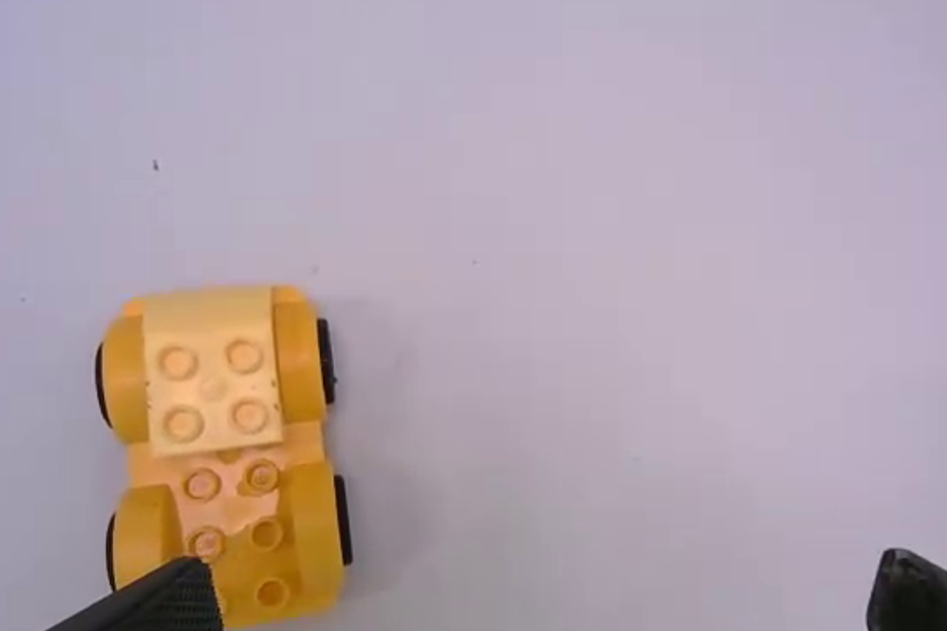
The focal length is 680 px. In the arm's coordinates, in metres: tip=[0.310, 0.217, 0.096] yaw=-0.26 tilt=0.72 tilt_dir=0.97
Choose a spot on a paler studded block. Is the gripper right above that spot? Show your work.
Paler studded block: at (212, 369)
Where the gripper would land: (427, 538)
Error right in the picture ≈ -0.062 m
Error up in the picture ≈ 0.046 m
Picture right, in the arm's axes = (cos(yaw), sin(yaw)) = (cos(-0.26), sin(-0.26)) = (0.966, -0.257)
Picture up, in the arm's axes = (-sin(yaw), cos(yaw)) = (0.257, 0.966)
Move = error right · picture right + error up · picture up = -0.062 · (0.966, -0.257) + 0.046 · (0.257, 0.966) = (-0.048, 0.060) m
Target = tip + move = (0.310, 0.217) + (-0.048, 0.060) = (0.262, 0.277) m
Distance to move = √((-0.048)² + 0.060²) = 0.077 m
Lined up (within 0.02 m)? 0.077 ≥ 0.02, so no
